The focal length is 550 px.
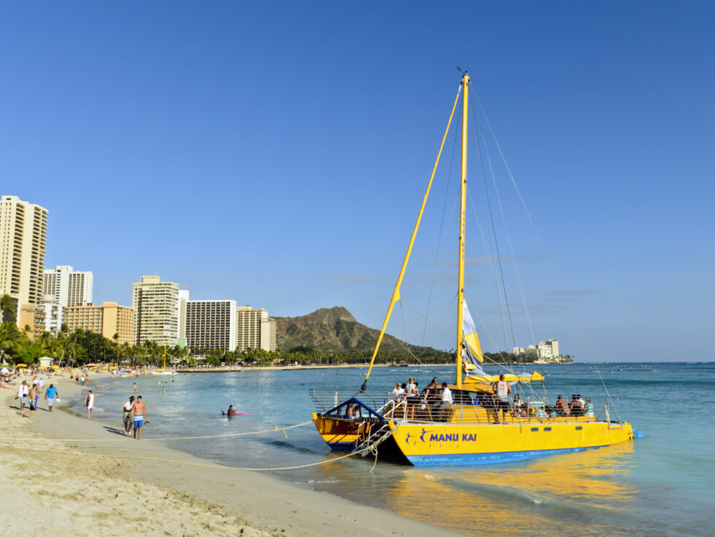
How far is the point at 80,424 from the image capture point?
26938 mm

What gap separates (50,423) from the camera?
25600 mm

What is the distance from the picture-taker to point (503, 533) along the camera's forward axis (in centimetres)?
1087

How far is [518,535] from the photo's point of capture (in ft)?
35.2

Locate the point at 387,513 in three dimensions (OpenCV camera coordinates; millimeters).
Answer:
(654, 5235, 11775)

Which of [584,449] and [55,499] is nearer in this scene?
[55,499]

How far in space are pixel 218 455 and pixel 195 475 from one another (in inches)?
224

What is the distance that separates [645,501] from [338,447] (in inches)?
398

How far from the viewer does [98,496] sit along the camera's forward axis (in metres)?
10.2

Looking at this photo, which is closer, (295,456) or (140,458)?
(140,458)

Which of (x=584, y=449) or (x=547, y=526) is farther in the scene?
(x=584, y=449)

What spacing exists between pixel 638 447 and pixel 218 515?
65.5 feet

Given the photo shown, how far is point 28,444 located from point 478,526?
45.9ft

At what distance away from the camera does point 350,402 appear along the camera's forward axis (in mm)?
18626

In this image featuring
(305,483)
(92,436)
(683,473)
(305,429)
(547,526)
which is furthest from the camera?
(305,429)

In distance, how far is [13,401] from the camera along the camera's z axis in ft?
118

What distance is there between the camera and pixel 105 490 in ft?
35.7

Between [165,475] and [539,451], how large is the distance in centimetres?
1216

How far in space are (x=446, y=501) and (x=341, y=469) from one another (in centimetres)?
484

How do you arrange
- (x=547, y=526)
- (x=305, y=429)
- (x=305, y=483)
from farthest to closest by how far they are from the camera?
(x=305, y=429) → (x=305, y=483) → (x=547, y=526)

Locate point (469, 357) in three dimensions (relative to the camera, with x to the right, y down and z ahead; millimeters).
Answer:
(3945, 3124, 19249)

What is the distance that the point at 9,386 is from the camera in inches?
2059

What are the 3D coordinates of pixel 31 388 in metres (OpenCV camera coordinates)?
(-17.50, 6.45, 29.72)
